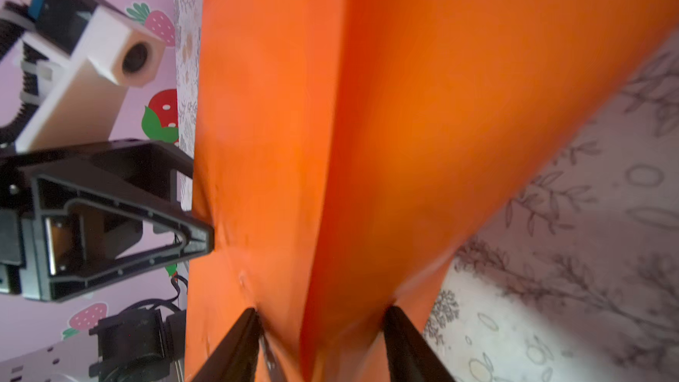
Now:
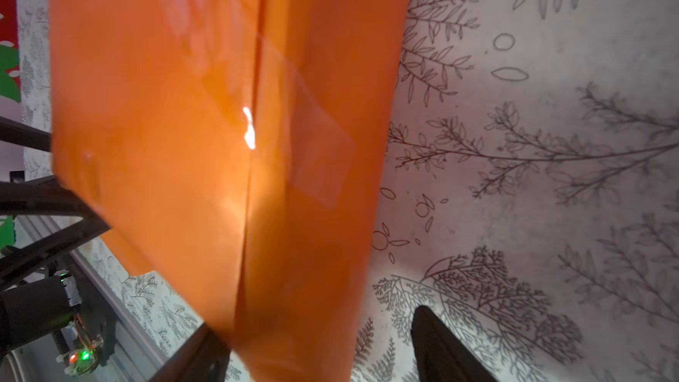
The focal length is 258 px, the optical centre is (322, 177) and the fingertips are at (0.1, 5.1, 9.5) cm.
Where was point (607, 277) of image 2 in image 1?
out of view
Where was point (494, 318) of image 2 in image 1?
out of view
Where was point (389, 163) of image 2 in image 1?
[488, 287]
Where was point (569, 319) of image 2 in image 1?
out of view
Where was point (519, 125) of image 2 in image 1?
out of view
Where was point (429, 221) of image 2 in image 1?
[548, 373]
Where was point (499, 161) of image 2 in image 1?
[653, 328]
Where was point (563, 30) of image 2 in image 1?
out of view
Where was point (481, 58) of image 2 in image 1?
[608, 191]
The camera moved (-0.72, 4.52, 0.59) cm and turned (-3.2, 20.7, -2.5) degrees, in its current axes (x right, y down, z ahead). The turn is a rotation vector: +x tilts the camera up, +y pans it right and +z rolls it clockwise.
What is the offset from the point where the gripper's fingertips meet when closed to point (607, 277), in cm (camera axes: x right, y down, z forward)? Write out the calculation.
Same point in image 1: out of view, so can't triangulate
Depth ≈ 8.8 cm
Right of the camera ≈ 9.8 cm
Down from the camera ≈ 3.2 cm
From the fingertips = (right, down, depth) − fingertips = (9.8, 3.2, 8.8) − (0.1, 5.1, 9.5) = (9.7, -1.9, -0.7) cm
Would closing now pinch that exact spot? no
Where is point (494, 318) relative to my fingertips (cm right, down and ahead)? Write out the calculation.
Same point in image 1: out of view, so can't triangulate
Depth ≈ 10.5 cm
Right of the camera ≈ 7.0 cm
Down from the camera ≈ 5.4 cm
From the fingertips = (right, down, depth) − fingertips = (7.0, 5.4, 10.5) − (0.1, 5.1, 9.5) = (6.9, 0.3, 1.0) cm
Would closing now pinch that exact spot? no
